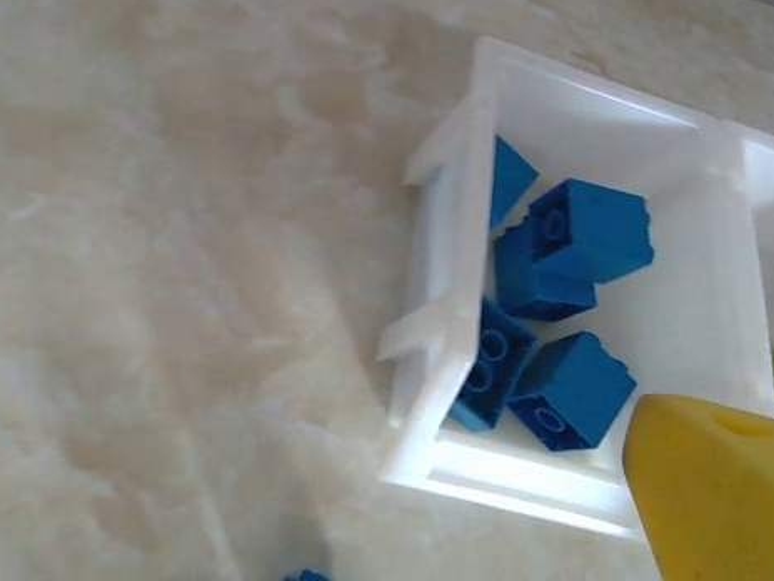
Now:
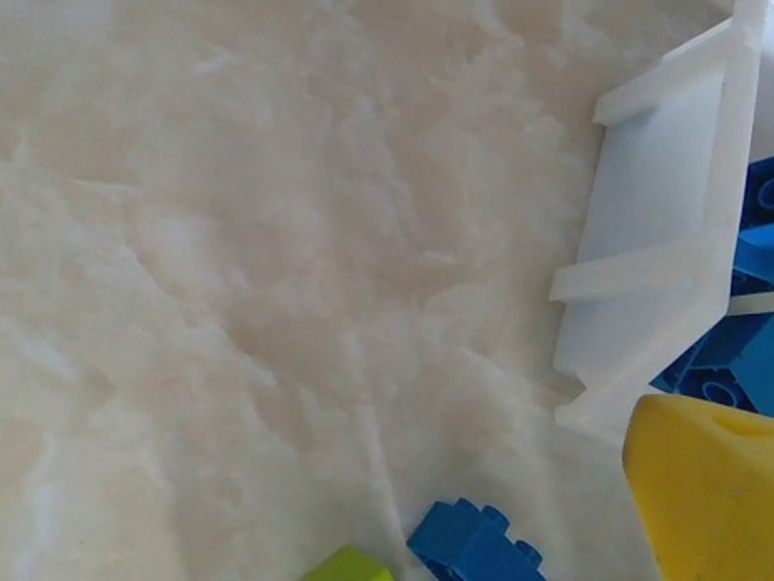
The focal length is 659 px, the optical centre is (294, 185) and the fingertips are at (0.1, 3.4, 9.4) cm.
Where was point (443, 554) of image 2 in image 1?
out of view
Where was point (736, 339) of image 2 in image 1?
[548, 365]
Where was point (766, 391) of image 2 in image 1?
[583, 408]
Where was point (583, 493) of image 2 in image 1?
[435, 540]
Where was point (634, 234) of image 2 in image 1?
[428, 288]
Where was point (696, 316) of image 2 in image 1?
[453, 364]
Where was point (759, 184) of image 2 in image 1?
[543, 217]
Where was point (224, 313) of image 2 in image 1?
[59, 436]
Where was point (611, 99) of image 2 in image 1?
[412, 162]
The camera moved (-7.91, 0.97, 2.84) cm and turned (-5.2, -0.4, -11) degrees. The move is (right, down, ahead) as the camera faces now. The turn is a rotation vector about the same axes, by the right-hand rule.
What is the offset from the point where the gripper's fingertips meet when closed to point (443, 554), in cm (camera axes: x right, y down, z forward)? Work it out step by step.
Same point in image 1: out of view, so can't triangulate
Depth by eye ≈ 20.9 cm
Right of the camera = (x − centre x) × depth ÷ focal length = (443 − 294) × 20.9 ÷ 659 = 4.7 cm
Down from the camera = (y − centre y) × depth ÷ focal length = (554 − 185) × 20.9 ÷ 659 = 11.7 cm
From the fingertips = (right, down, depth) − fingertips = (4.7, 11.7, 20.9) − (0.1, 3.4, 9.4) = (4.6, 8.3, 11.5) cm
Between the fingers? no
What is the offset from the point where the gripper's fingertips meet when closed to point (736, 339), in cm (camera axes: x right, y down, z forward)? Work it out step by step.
Same point in image 1: (548, 365)
Lens distortion: small
With the camera's turn undone = (548, 365) rotated by (5.2, 0.4, 11) degrees = (515, 347)
Disparity in x = 515 − 736 = -221 px
Pixels from centre = 515 − 294 = 221 px
Depth = (focal length × move right − pixels from centre × move ahead) ÷ disparity = (659 × (-7.91) − 221 × 2.84) ÷ (-221) = (-5212.69 − 627.64) ÷ (-221) = -5840.33 ÷ (-221) = 26.4 cm
Right of the camera ≈ 18.0 cm
Down from the camera ≈ 6.3 cm
From the fingertips = (right, down, depth) − fingertips = (18.0, 6.3, 26.4) − (0.1, 3.4, 9.4) = (17.9, 2.9, 17.0) cm
Between the fingers? no
